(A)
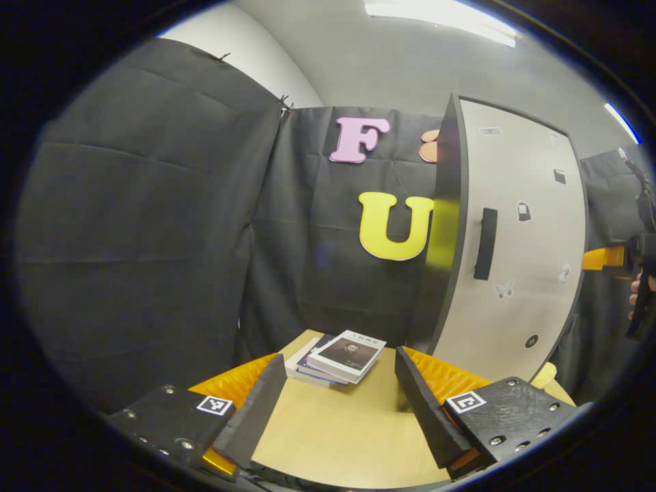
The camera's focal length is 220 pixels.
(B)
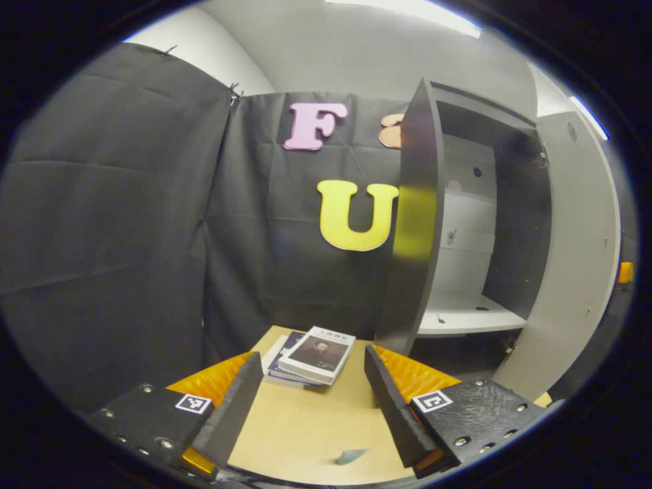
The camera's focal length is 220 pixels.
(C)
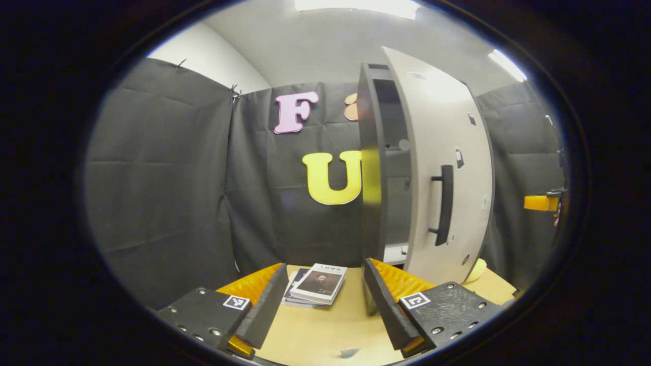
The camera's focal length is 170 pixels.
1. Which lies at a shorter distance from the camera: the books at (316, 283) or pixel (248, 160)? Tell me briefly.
That's the books at (316, 283).
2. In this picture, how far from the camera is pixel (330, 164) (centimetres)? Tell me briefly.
Somewhere near 90.9 cm.
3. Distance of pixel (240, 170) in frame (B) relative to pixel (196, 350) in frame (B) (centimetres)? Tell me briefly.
98.0 cm or so.
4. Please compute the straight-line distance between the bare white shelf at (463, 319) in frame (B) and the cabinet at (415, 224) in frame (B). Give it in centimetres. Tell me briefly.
That's roughly 30.8 cm.
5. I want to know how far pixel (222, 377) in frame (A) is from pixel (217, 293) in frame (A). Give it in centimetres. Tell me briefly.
I'd say 87.0 cm.
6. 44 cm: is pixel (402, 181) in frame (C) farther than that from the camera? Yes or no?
Yes.
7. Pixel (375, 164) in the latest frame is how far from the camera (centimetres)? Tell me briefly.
Close to 41.1 cm.
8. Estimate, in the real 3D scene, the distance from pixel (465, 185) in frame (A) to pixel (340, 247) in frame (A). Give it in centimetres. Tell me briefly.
That's roughly 68.1 cm.
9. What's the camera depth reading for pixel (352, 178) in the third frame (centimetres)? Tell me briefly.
That's 87.8 cm.
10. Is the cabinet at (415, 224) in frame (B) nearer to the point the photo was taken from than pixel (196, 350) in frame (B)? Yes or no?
Yes.
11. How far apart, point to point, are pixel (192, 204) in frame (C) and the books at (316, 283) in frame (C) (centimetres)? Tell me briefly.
They're about 78.6 cm apart.
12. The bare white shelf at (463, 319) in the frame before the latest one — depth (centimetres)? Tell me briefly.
44.6 cm.
